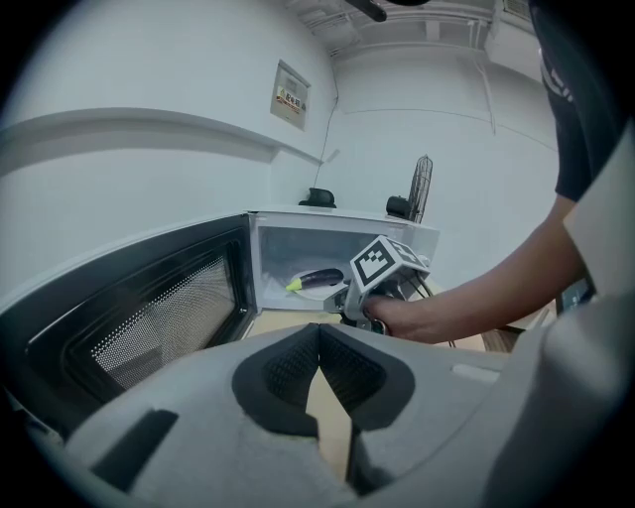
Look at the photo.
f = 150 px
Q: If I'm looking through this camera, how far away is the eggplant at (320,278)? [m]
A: 0.406 meters.
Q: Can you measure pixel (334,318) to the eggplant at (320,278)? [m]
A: 0.115 meters.
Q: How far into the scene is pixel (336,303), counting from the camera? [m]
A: 0.252 meters.
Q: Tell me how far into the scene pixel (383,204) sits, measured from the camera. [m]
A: 1.476 meters.
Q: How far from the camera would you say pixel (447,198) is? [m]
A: 1.137 meters.
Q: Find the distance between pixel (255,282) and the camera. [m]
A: 0.320 meters.
